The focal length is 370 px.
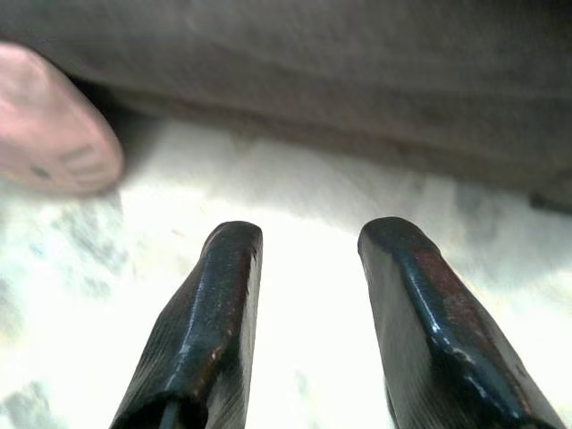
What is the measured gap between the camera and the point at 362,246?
100mm

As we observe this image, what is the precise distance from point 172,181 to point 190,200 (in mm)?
69

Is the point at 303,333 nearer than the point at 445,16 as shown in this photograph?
No

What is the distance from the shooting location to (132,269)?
76.9cm

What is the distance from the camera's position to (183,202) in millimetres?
800

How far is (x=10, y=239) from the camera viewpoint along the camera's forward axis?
33.47 inches

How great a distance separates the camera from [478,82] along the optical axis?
1.141 ft

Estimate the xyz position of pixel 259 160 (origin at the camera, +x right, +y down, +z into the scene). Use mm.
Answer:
(-66, -112, 805)

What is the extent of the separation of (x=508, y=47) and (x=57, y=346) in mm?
910

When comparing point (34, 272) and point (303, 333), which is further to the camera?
point (34, 272)

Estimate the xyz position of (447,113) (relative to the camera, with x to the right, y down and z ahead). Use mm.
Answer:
(171, -106, 392)

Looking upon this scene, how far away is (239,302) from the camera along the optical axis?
0.062 m

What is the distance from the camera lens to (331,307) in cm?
65.8

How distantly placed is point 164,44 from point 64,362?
66.6 centimetres

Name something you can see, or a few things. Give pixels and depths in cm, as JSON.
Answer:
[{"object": "pink pillow", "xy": [50, 124], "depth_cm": 64.1}]

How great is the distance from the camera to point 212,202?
0.789 meters

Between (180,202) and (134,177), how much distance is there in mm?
137

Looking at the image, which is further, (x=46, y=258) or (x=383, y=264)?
(x=46, y=258)
